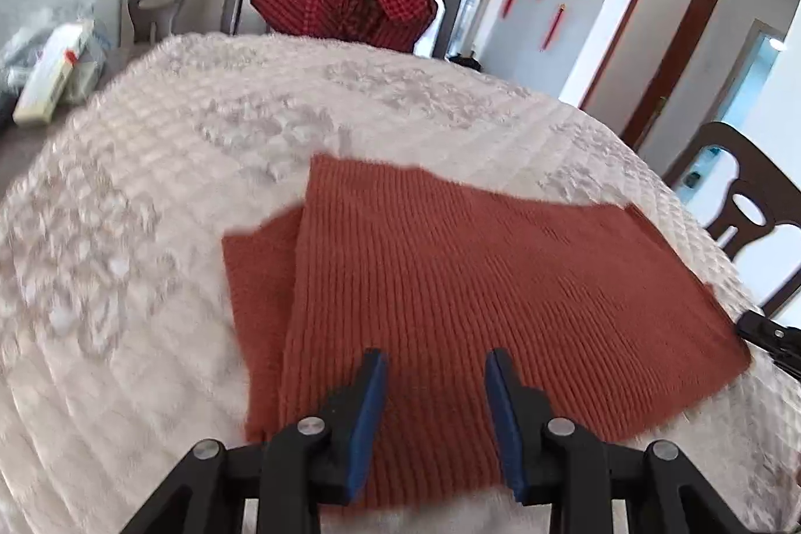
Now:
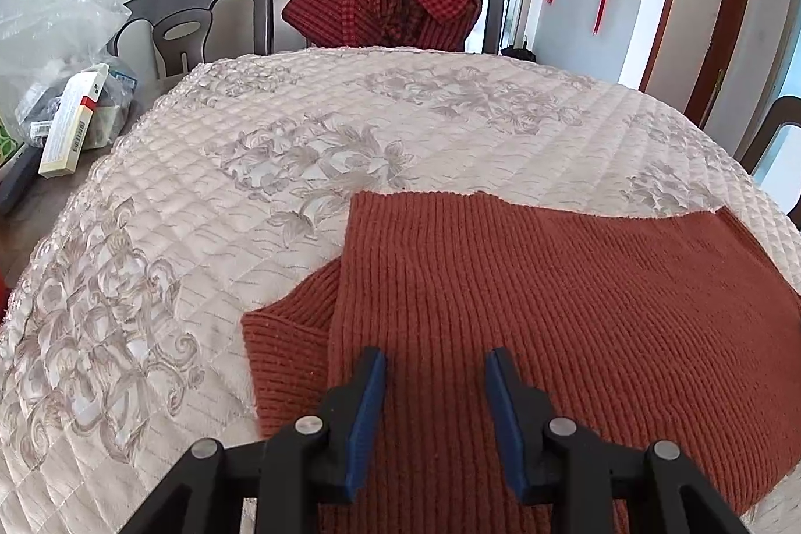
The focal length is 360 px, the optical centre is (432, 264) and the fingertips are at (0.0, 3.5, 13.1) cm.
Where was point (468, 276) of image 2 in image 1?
[403, 223]
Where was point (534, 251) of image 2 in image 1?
[456, 213]
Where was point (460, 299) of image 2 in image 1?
[397, 238]
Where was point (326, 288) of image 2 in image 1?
[289, 223]
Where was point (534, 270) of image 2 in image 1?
[455, 226]
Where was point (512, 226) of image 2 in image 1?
[440, 194]
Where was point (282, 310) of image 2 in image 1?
[254, 233]
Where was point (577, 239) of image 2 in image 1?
[493, 209]
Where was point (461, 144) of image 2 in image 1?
[403, 131]
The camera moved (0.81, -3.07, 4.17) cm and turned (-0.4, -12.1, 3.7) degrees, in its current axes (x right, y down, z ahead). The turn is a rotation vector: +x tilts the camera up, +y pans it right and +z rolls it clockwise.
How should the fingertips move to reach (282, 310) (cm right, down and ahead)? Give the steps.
In image 1: (254, 233)
Lens distortion: noticeable, but triangulation still works here
With the camera's turn undone = (254, 233) rotated by (0.4, 12.1, -3.7) degrees = (339, 241)
Shift in y = 241 − 310 = -69 px
Pixels from centre = 241 − 264 = -23 px
Depth = (focal length × move down − pixels from centre × move ahead) / shift = (360 × (-3.07) − (-23) × 4.17) / (-69) = (-1105.2 − (-95.91)) / (-69) = -1009.29 / (-69) = 14.6 cm
Right of the camera ≈ -6.5 cm
Down from the camera ≈ 2.0 cm
From the fingertips = (right, down, depth) − fingertips = (-6.5, 2.0, 14.6) − (0.0, 3.5, 13.1) = (-6.5, -1.5, 1.5) cm
Would the fingertips close on that exact spot? no
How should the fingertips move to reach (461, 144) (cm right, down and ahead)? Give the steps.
In image 1: (403, 131)
Lens distortion: too large to triangulate
Depth by eye ≈ 27.3 cm
Right of the camera ≈ 2.3 cm
Down from the camera ≈ -9.5 cm
From the fingertips = (right, down, depth) − fingertips = (2.3, -9.5, 27.3) − (0.0, 3.5, 13.1) = (2.3, -13.0, 14.2) cm
Would the fingertips close on that exact spot? no
